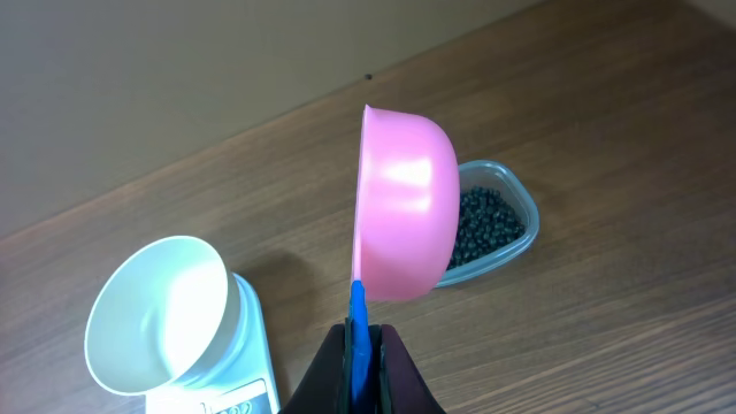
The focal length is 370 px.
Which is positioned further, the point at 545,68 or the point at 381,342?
the point at 545,68

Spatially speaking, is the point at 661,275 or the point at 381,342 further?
the point at 661,275

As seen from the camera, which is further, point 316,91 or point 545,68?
point 316,91

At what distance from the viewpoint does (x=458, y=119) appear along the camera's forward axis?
553 mm

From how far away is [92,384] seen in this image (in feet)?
1.563

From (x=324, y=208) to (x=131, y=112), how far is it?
0.331 metres

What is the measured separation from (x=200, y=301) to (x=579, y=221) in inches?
18.20

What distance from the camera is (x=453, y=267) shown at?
38.3 cm

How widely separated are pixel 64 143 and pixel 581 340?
2.427 ft

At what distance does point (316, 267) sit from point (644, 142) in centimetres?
44.4

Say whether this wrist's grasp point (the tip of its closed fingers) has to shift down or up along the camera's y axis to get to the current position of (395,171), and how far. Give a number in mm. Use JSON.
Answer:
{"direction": "up", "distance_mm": 45}

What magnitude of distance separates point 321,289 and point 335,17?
0.391 meters

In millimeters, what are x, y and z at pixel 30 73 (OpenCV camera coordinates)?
(-428, -171, 473)

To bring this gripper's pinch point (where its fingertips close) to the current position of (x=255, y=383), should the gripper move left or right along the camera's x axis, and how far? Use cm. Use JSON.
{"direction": "left", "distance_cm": 11.8}

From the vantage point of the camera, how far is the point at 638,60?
1.734 feet

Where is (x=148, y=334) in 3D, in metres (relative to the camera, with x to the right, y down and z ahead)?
(-0.257, 0.153, 0.442)

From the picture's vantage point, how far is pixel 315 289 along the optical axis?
47.0 centimetres

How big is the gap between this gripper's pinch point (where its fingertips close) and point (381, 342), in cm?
1.5

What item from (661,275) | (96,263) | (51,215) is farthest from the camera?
(51,215)

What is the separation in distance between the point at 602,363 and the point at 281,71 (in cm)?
56.3

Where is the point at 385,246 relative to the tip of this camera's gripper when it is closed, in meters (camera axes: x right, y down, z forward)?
(0.006, -0.023, 0.013)

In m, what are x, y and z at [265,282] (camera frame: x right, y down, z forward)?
(-0.131, 0.100, 0.492)

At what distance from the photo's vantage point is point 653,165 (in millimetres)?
446

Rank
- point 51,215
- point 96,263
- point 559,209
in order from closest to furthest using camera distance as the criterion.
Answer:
point 559,209
point 96,263
point 51,215

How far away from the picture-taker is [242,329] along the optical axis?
42.7 cm

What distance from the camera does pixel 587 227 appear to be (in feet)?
1.405

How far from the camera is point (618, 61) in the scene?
536 millimetres
